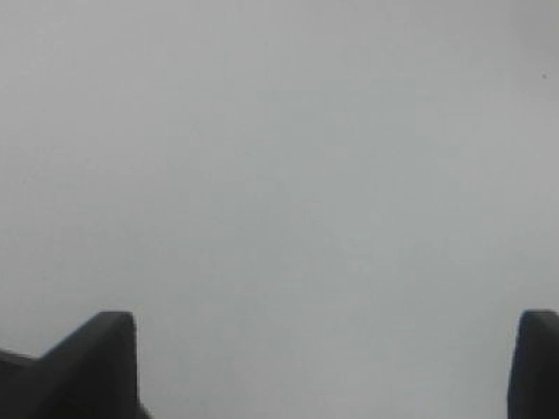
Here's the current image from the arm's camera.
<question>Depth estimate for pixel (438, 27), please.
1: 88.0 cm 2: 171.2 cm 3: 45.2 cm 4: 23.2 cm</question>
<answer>3</answer>
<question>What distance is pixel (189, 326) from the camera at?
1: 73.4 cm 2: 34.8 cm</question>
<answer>2</answer>
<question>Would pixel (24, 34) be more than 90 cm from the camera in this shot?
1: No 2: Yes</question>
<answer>1</answer>
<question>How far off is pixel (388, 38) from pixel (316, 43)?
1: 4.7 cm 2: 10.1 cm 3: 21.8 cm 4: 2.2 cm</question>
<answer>1</answer>
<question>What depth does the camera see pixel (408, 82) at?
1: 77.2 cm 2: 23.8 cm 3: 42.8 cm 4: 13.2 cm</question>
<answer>3</answer>
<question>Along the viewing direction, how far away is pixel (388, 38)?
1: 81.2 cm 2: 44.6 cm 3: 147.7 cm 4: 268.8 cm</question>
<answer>2</answer>
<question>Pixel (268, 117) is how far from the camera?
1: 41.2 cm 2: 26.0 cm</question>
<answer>1</answer>
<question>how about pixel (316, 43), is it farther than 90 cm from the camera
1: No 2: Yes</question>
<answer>1</answer>
